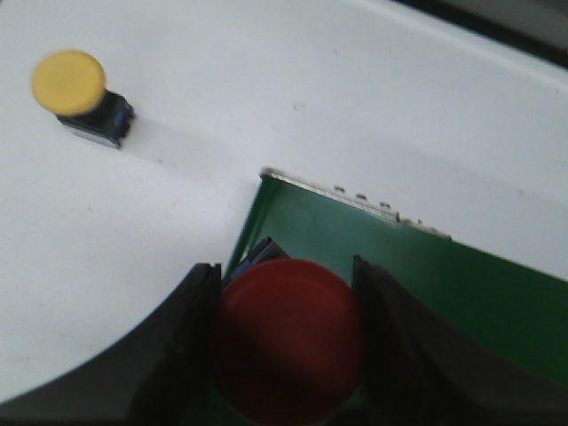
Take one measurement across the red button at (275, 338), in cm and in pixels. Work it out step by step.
Actual span ≈ 3.8 cm
Endpoints: (217, 307), (358, 383)
Span in the image = sqrt((358 - 217)^2 + (383 - 307)^2) = 160 px
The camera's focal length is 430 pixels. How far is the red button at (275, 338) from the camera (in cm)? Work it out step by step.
Depth = focal length * actual span / span in the image = 430 * 3.8 / 160 = 10.2 cm
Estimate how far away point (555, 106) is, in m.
0.349
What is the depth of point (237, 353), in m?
0.104
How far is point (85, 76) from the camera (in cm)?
23.5
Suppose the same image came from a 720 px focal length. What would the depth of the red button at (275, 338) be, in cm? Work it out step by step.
Depth = focal length * actual span / span in the image = 720 * 3.8 / 160 = 17.1 cm
